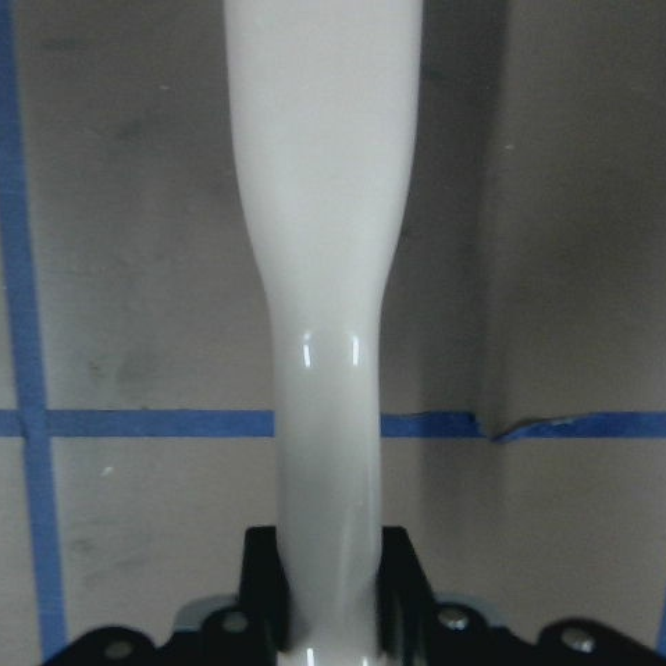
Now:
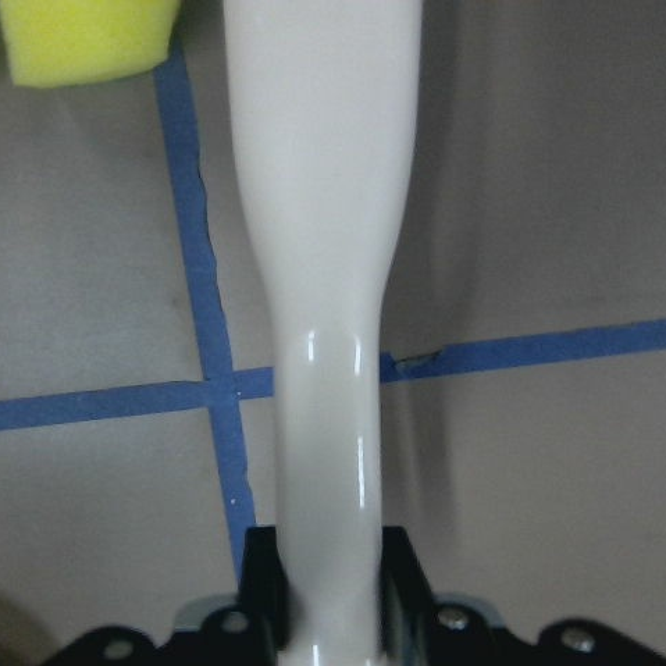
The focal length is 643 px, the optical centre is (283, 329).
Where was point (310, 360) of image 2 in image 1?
moved
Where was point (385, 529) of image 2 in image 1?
on the gripper
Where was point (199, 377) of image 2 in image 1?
out of view
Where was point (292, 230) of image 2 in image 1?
moved
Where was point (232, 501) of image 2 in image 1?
out of view
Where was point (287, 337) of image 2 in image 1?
moved
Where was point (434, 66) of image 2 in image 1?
out of view
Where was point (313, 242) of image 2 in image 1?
moved
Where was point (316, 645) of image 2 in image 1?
moved
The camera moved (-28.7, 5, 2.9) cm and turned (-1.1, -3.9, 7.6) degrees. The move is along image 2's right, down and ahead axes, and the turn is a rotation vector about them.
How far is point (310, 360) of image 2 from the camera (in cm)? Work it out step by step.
Match in image 1: it moved, so can't triangulate
Estimated depth ~ 13.3 cm
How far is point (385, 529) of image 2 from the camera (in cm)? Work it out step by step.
Match in image 1: it moves with the camera, so can't triangulate
Estimated depth ~ 15.6 cm
